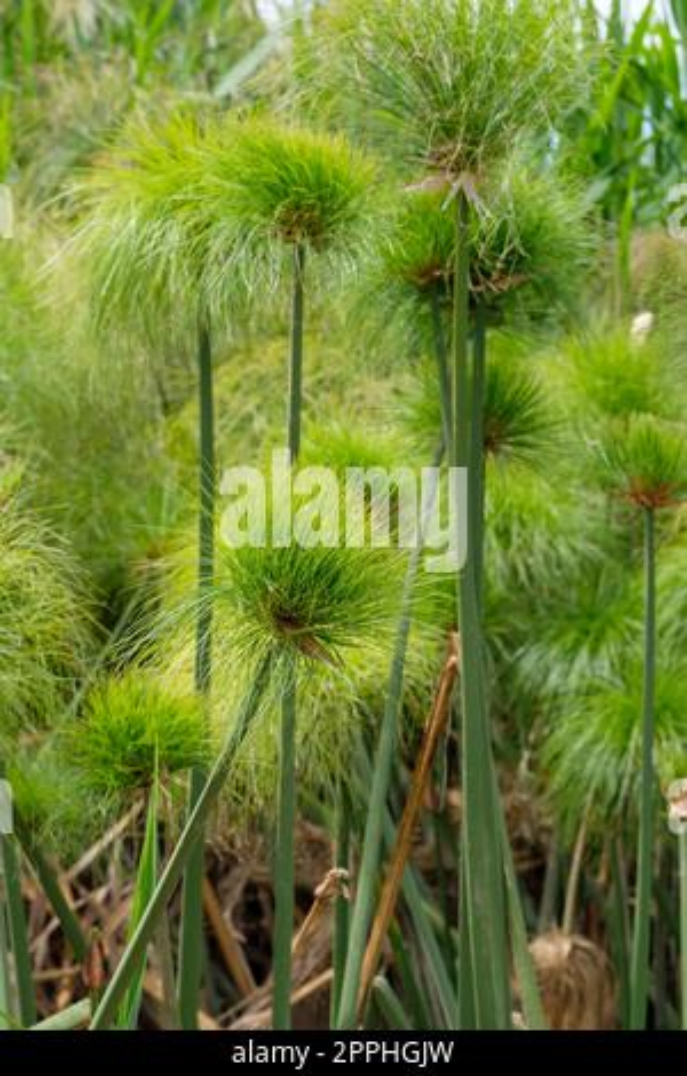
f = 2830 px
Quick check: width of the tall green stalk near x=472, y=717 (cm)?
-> 3 centimetres
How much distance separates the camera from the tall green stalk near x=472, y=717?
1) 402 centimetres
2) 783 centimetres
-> 1
